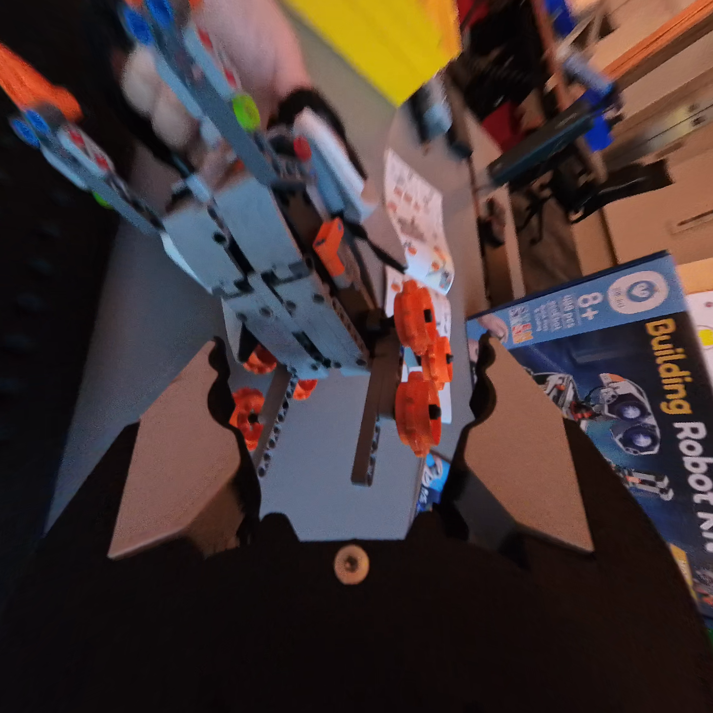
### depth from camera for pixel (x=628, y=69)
238.4cm.

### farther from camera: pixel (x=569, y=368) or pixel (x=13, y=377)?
Pixel (x=569, y=368).

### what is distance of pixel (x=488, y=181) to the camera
64.8cm.

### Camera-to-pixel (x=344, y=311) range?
14.9cm.

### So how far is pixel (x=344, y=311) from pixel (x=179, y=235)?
7.7cm.

